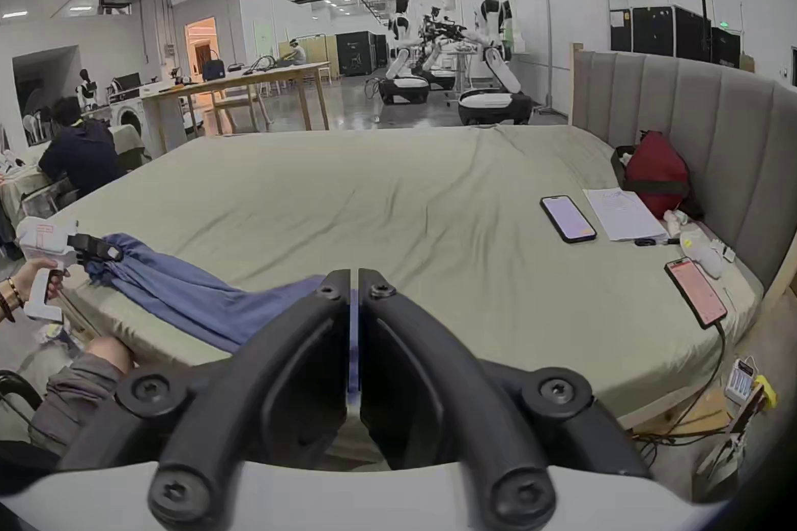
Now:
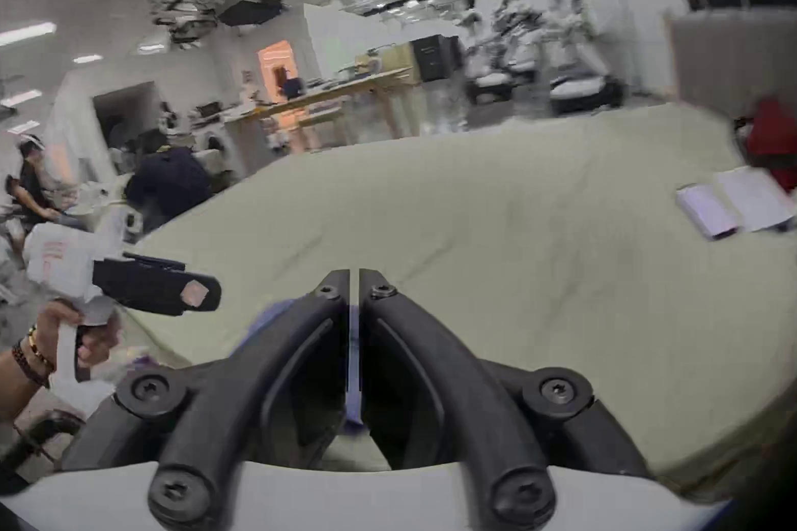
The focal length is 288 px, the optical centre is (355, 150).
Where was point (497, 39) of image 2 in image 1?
[421, 44]
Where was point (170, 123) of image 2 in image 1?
[87, 93]
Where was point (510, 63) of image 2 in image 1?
[430, 69]
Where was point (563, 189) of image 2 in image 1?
[441, 188]
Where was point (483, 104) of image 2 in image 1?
[396, 104]
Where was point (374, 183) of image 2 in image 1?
[278, 170]
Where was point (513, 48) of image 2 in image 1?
[435, 55]
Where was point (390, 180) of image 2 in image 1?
[293, 168]
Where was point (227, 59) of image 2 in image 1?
[152, 30]
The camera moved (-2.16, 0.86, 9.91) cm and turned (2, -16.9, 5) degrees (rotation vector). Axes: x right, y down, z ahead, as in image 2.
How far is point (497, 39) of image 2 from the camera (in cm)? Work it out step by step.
In image 1: (421, 44)
Lens distortion: too large to triangulate
Depth ~ 335.1 cm
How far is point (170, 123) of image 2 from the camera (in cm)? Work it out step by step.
In image 1: (87, 93)
Lens distortion: too large to triangulate
Depth ~ 545.3 cm
